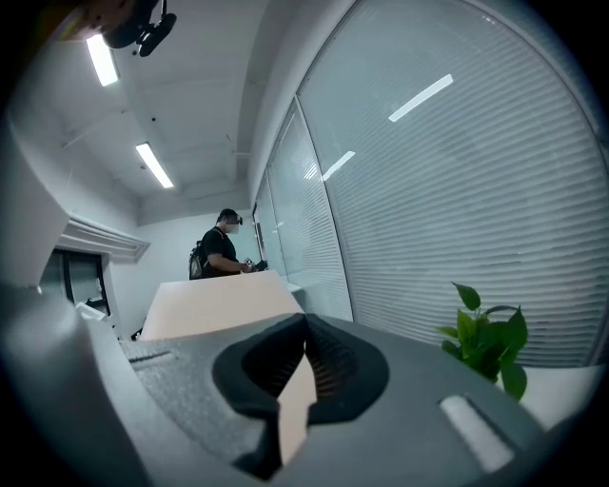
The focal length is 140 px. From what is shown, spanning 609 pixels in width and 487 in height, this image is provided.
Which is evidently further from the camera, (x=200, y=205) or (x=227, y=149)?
(x=200, y=205)

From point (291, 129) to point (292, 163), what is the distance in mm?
325

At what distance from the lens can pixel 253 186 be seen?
289.5 cm

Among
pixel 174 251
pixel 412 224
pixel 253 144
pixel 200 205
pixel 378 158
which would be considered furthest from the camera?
pixel 200 205

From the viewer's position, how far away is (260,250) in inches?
147.80

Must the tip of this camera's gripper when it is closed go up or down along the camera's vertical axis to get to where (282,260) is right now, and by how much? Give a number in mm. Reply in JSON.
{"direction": "down", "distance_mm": 165}

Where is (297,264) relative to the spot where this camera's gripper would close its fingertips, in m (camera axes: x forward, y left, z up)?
(1.314, 0.075, -0.162)

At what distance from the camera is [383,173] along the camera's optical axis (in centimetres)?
48.8

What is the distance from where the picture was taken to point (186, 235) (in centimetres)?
302.7

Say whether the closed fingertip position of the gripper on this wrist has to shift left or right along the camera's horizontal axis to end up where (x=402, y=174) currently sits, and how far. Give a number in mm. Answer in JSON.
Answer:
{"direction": "right", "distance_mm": 348}

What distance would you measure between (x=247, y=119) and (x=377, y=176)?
9.027ft

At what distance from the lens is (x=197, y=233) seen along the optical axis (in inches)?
123.88

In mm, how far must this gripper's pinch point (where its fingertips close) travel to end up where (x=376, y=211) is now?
570

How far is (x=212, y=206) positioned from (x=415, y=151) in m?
4.257

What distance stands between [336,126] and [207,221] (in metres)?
3.811

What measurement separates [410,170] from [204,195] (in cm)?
445.5

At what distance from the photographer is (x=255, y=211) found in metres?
3.633

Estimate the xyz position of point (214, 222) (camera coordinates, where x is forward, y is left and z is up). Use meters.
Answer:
(3.383, 2.386, 0.562)

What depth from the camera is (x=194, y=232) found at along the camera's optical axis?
3.120m

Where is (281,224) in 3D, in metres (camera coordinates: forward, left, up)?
(1.675, 0.288, 0.219)

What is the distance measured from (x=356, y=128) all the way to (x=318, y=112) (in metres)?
0.397

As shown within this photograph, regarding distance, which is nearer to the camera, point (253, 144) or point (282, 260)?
point (282, 260)

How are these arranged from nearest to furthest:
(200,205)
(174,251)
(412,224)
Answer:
1. (412,224)
2. (174,251)
3. (200,205)

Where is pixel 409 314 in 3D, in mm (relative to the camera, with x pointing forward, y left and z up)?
(461, -412, -281)

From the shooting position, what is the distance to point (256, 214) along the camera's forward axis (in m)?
3.684

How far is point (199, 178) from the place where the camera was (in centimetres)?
306.8

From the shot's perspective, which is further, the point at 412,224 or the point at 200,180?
the point at 200,180
